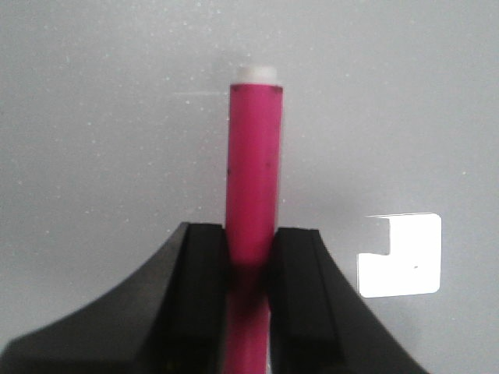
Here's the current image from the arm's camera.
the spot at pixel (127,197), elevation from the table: 0.000 m
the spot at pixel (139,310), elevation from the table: 0.077 m
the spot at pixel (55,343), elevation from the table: 0.087 m
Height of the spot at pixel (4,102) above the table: 0.000 m
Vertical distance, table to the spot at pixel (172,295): 0.067 m
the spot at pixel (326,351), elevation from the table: 0.080 m
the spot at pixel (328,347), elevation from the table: 0.081 m
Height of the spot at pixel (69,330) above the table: 0.083 m
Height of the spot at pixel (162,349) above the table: 0.078 m
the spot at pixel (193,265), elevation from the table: 0.056 m
